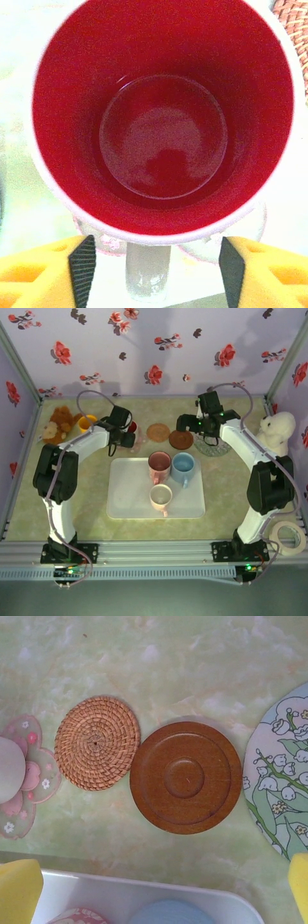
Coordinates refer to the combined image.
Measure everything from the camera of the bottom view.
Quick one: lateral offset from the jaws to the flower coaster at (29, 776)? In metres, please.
0.164 m to the left, more or less.

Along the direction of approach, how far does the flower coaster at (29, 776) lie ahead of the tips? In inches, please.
Approximately 8.1 in.

